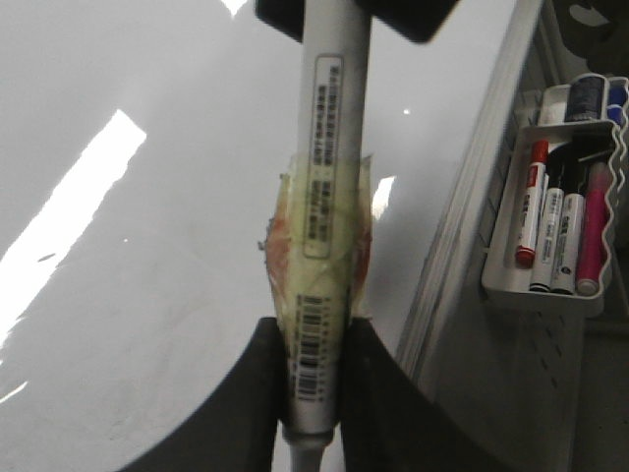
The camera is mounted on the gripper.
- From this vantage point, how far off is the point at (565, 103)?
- Around 53.0 centimeters.
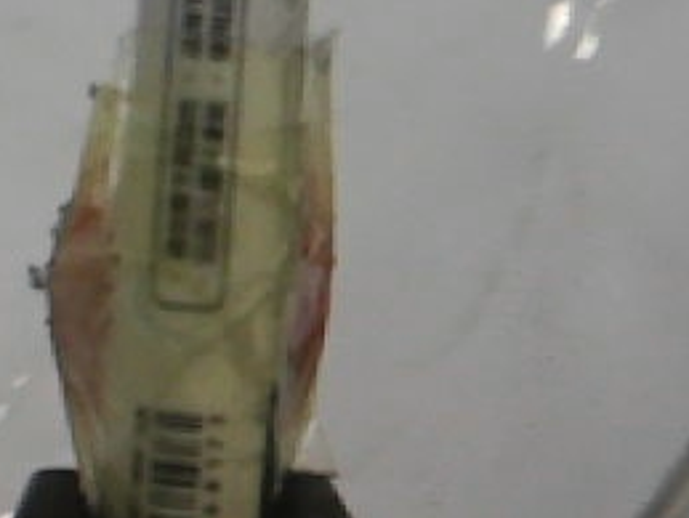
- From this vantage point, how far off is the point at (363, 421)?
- Around 20.7 centimeters.
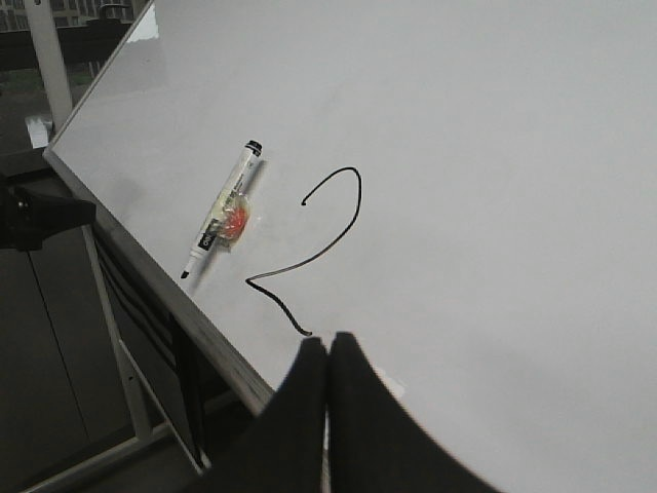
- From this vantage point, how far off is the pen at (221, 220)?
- Around 44.0 centimeters.
